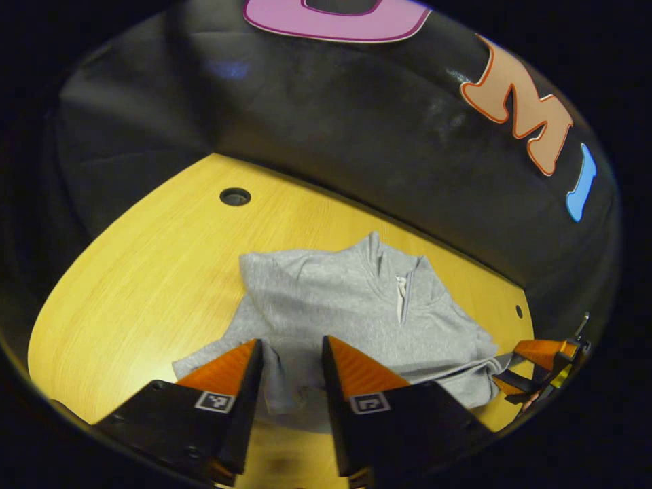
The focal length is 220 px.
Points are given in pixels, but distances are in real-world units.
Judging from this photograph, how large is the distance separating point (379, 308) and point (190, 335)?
229 millimetres

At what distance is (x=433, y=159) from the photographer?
0.313 metres

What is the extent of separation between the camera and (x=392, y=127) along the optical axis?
0.285 metres

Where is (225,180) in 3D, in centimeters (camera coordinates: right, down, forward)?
(-19.3, -14.5, 37.4)

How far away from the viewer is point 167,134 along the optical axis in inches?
11.23

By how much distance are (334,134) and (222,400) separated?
14.75 inches

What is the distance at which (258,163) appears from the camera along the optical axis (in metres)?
0.415

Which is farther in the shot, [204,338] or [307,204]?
[307,204]

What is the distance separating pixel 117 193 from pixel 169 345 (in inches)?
17.49

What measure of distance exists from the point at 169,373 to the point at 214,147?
17.83 inches

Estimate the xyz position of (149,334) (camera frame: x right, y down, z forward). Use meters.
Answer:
(-0.180, 0.109, 0.152)

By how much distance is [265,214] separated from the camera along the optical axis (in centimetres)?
34.4

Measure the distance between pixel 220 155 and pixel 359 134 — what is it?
0.329 m

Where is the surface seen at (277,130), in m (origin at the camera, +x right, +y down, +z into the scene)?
(-0.074, -0.217, 0.309)

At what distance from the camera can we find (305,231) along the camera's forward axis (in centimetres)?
34.4

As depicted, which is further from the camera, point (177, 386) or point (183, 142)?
point (183, 142)

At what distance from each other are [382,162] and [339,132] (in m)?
0.091

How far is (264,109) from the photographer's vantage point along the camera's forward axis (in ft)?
0.906

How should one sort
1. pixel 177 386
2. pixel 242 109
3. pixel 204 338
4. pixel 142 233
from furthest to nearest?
pixel 242 109 → pixel 142 233 → pixel 204 338 → pixel 177 386

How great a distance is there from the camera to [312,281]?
0.850 feet

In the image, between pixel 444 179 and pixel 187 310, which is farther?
pixel 444 179

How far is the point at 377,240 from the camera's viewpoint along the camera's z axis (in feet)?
1.154

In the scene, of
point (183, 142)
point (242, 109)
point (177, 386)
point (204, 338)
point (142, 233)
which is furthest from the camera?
point (183, 142)
